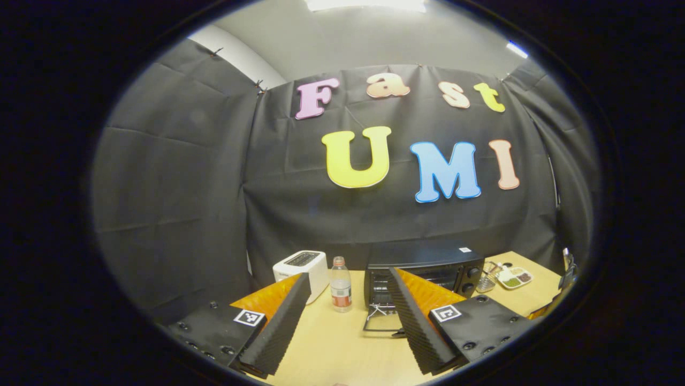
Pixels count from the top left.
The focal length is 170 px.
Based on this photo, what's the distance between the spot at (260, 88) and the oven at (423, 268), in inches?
73.0
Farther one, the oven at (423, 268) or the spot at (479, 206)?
spot at (479, 206)
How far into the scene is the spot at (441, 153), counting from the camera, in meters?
0.725
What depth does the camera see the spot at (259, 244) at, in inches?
35.0
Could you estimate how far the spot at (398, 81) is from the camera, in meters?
0.831
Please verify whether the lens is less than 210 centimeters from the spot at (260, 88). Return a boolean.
True
